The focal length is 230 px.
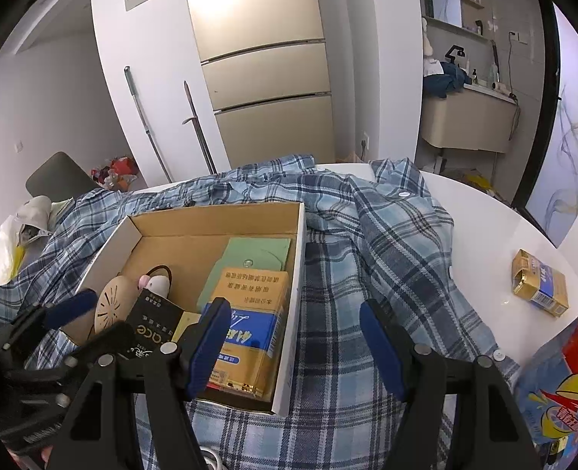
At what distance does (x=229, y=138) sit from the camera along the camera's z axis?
1011mm

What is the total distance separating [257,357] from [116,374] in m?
0.082

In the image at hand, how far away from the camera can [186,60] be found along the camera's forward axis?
106.4 centimetres

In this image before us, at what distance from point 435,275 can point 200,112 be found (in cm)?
162.0

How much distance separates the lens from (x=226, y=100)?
2.892 ft

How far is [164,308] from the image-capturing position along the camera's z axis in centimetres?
16.9

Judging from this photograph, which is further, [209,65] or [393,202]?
[209,65]

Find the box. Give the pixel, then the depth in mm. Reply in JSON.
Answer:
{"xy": [298, 276], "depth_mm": 162}

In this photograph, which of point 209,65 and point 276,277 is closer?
point 276,277

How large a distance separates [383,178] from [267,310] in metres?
0.246

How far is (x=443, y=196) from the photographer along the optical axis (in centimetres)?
27.3

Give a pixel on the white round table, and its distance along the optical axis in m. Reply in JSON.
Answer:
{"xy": [484, 215], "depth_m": 0.236}

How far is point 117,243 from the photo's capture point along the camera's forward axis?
0.803 feet

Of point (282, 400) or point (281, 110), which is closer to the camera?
point (282, 400)

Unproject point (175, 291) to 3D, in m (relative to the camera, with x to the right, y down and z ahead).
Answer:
(-0.117, 0.057, 0.215)

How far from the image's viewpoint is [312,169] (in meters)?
0.346

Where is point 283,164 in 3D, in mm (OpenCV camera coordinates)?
(-9, -116, 373)

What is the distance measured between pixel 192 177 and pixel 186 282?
167.5cm

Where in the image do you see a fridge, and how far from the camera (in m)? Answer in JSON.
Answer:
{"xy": [267, 74], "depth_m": 0.808}

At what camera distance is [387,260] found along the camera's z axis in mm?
168
